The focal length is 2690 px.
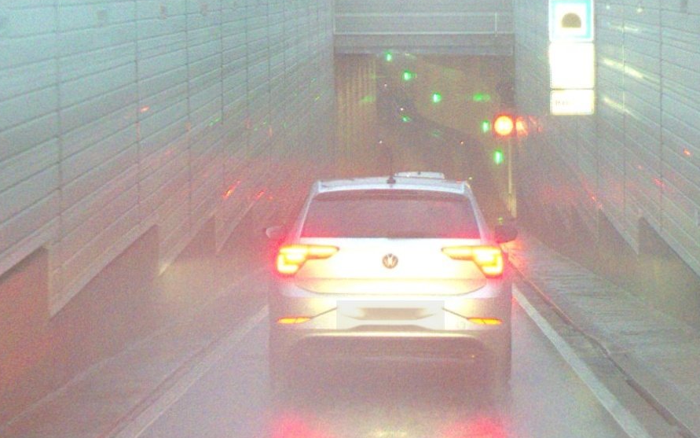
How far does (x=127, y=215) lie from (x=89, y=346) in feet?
8.37

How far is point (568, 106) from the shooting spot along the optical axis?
122 feet

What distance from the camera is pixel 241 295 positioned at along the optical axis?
17.7 meters

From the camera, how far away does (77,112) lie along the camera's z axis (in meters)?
17.4

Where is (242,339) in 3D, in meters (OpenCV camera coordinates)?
(-0.70, 0.78, 17.68)

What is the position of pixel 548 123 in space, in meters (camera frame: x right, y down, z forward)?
(2.75, -1.31, 37.22)

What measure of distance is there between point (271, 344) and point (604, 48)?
794 inches

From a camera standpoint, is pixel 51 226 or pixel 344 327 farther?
pixel 344 327

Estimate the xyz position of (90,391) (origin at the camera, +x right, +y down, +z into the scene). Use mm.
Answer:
(-1623, 1076, 16934)

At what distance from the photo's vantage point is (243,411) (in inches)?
699

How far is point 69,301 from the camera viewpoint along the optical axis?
17067mm

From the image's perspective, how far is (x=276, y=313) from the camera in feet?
58.6

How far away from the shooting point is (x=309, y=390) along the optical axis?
694 inches

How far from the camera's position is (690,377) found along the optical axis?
3700cm

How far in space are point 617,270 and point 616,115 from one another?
7.01ft

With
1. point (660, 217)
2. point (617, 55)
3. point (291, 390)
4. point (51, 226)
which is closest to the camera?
point (51, 226)

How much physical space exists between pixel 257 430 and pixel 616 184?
65.5 feet

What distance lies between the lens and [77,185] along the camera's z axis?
17476 mm

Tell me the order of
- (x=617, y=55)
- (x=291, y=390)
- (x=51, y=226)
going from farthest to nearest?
(x=617, y=55), (x=291, y=390), (x=51, y=226)

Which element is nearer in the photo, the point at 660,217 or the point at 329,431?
the point at 329,431

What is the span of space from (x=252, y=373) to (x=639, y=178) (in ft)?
65.5

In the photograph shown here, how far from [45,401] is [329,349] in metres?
2.63
